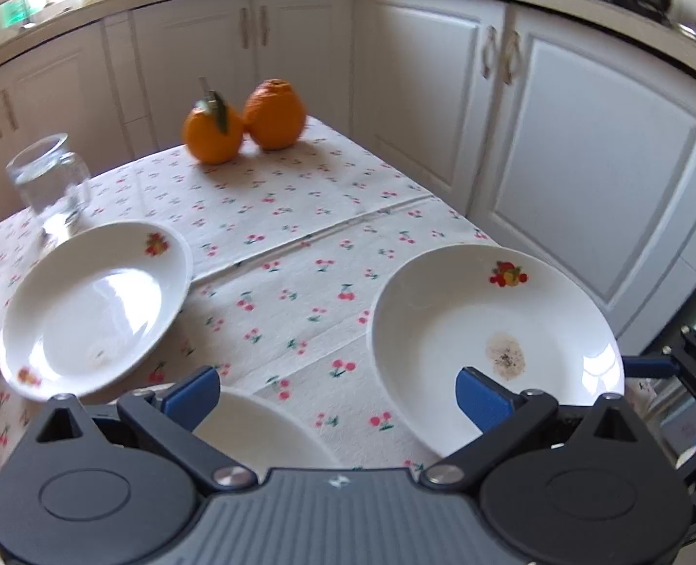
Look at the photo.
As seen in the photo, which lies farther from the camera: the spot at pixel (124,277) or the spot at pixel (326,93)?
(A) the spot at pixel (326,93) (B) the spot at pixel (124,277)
(A)
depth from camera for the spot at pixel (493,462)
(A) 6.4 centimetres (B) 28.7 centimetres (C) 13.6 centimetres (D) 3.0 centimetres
(A)
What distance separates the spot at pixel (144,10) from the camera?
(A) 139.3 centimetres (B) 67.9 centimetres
(B)
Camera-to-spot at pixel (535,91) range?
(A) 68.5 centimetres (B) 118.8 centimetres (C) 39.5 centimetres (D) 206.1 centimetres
(A)
